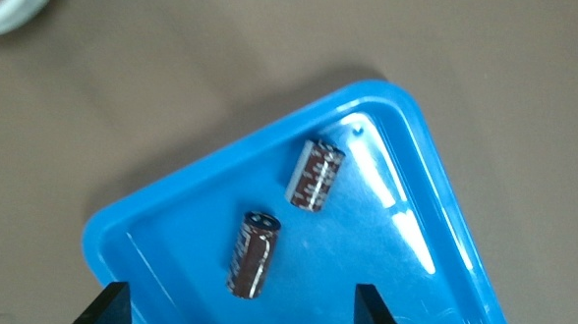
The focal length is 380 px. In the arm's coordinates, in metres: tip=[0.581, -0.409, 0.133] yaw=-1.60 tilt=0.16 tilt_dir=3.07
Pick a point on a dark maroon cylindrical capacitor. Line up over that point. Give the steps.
Dark maroon cylindrical capacitor: at (260, 229)
Spot straight below the gripper: (254, 197)
Offset right in the image ≈ 0.005 m
Offset up in the image ≈ -0.014 m
Image right, in the arm's axes = (cos(yaw), sin(yaw)) = (cos(-1.60), sin(-1.60)) = (-0.029, -1.000)
Image up, in the arm's axes = (-sin(yaw), cos(yaw)) = (1.000, -0.029)
Move = offset right × image right + offset up × image up = 0.005 × (-0.029, -1.000) + (-0.014) × (1.000, -0.029) = (-0.014, -0.005) m
Target = tip + move = (0.581, -0.409) + (-0.014, -0.005) = (0.567, -0.414) m
Distance to move = √((-0.014)² + (-0.005)²) = 0.015 m
Already lined up (within 0.02 m)? 0.015 < 0.02, so yes
